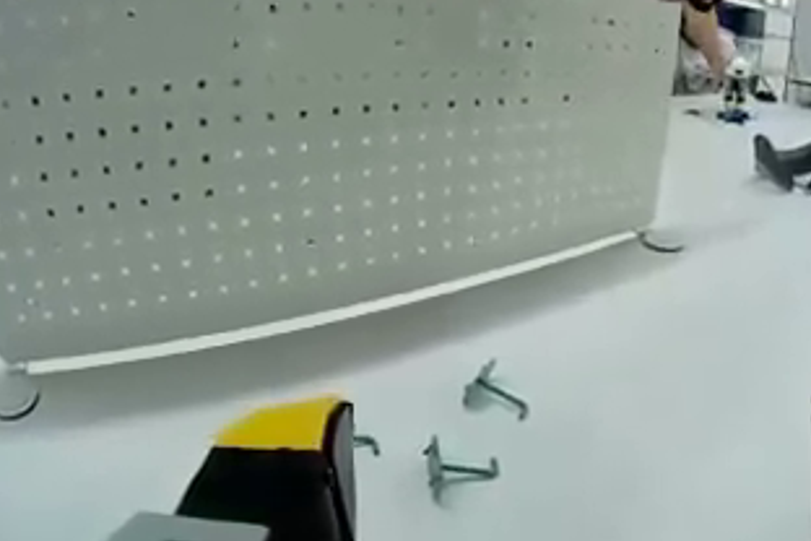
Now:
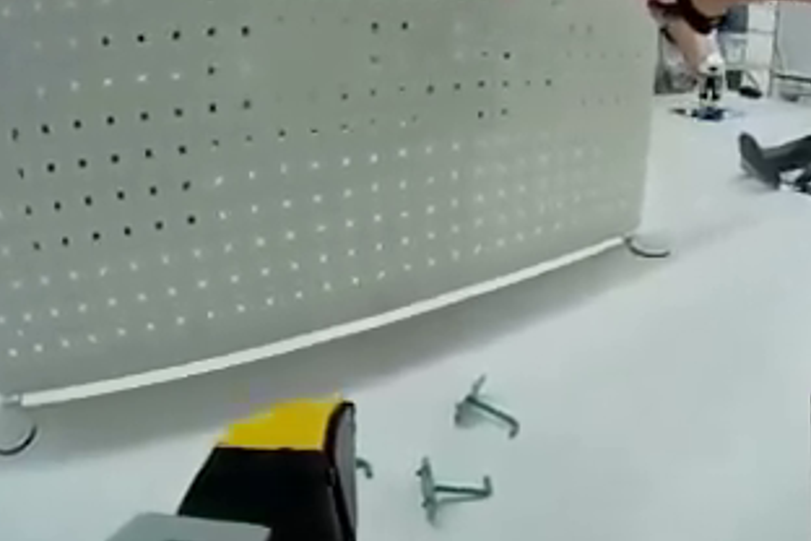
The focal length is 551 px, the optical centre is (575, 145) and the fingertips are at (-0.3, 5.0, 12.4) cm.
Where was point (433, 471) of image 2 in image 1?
[441, 450]
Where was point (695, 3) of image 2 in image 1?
out of view
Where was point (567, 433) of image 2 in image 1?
[576, 422]
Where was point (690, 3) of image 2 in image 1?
out of view
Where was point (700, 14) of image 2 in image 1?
out of view
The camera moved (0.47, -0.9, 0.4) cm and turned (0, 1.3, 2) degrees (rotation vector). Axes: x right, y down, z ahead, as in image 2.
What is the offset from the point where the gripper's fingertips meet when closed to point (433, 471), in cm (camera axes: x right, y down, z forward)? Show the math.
Match in image 1: (441, 450)
Lens distortion: too large to triangulate
Depth by eye ≈ 29.3 cm
Right of the camera ≈ -8.8 cm
Down from the camera ≈ 20.4 cm
Offset = (right, down, depth) - fingertips = (-8.8, 20.4, 29.3) - (-0.3, 5.0, 12.4) = (-8.5, 15.4, 16.9) cm
If I closed now, would that point be between the fingertips? no
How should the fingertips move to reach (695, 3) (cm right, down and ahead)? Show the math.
Match in image 1: out of view, so can't triangulate
Depth by eye ≈ 31.5 cm
Right of the camera ≈ 7.2 cm
Down from the camera ≈ -8.4 cm
Offset = (right, down, depth) - fingertips = (7.2, -8.4, 31.5) - (-0.3, 5.0, 12.4) = (7.5, -13.4, 19.1) cm
If I closed now, would that point be between the fingertips? no
